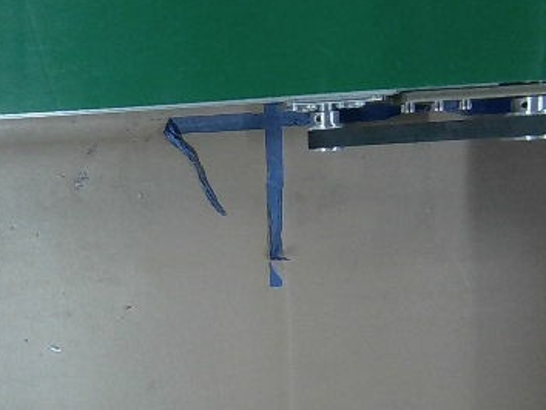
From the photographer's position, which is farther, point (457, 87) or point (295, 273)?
point (295, 273)

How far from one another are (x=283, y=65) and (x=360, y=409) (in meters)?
0.22

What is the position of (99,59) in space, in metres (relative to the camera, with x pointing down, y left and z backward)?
(-0.073, 0.086, -0.354)

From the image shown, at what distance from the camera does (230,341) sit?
0.45 meters

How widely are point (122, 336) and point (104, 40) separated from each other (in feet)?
0.61

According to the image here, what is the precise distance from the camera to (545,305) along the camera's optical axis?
1.510 ft

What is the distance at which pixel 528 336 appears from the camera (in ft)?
1.51

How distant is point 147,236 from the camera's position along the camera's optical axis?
0.43m

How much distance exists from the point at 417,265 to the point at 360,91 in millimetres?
135

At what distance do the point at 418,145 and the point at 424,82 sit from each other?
0.08 meters

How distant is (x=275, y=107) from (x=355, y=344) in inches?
6.09

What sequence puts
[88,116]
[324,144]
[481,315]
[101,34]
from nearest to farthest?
[101,34] → [324,144] → [88,116] → [481,315]

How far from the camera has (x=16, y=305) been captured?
1.413 ft

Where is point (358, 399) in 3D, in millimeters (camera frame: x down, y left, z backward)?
(123, -54, -454)

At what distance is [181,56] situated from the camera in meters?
0.36

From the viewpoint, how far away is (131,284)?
0.44 meters

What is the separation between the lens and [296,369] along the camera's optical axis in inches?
17.70

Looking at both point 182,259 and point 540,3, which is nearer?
point 540,3

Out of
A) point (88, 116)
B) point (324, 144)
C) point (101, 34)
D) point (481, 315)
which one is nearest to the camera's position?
point (101, 34)

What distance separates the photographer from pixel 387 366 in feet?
1.49

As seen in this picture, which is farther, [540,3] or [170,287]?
[170,287]

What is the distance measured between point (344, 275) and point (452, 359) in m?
0.09

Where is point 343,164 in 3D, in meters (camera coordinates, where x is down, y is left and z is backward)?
(-0.024, -0.042, -0.442)
